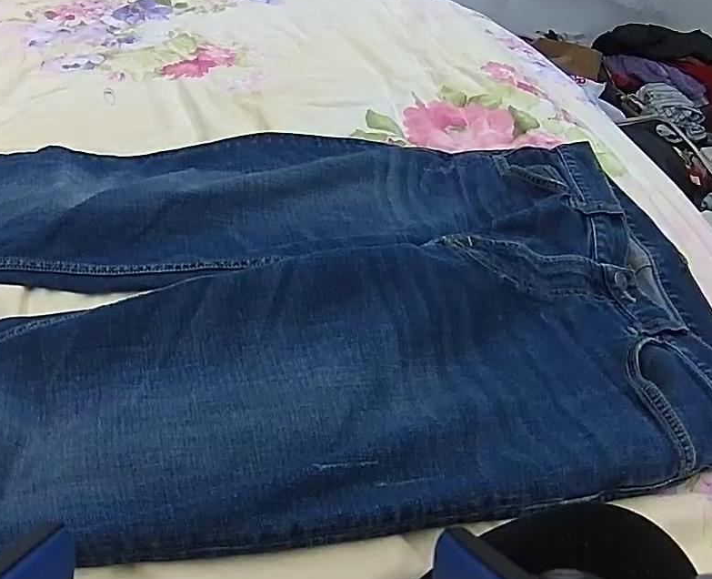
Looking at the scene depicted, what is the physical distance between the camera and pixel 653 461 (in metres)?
0.432

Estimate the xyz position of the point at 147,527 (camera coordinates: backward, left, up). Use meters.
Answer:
(-0.333, 0.110, -0.126)

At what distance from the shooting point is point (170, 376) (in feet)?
1.414

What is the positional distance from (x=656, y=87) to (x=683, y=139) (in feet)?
1.300

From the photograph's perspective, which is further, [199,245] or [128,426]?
[199,245]

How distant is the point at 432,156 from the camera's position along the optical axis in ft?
2.411

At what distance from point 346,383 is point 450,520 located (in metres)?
0.116

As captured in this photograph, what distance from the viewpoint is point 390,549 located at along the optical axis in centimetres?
36.5

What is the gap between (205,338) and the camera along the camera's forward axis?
1.486 ft

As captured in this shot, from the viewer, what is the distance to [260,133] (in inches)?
28.12

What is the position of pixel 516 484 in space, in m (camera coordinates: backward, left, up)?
(-0.398, -0.101, -0.117)

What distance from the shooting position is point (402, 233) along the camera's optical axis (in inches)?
23.81

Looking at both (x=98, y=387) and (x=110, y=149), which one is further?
(x=110, y=149)

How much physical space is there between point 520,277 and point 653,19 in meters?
3.050

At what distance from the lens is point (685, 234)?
776 mm

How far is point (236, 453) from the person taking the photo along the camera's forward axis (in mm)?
392

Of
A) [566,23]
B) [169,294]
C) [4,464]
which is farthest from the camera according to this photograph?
[566,23]

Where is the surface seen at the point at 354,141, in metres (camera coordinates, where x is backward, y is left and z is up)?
(-0.728, 0.000, 0.161)

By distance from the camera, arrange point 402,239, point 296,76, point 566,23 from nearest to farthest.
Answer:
point 402,239 → point 296,76 → point 566,23

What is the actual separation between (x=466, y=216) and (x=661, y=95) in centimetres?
235.0

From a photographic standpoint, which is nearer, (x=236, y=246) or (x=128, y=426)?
(x=128, y=426)

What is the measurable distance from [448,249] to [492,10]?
8.159 feet

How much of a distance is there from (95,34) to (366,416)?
750 mm
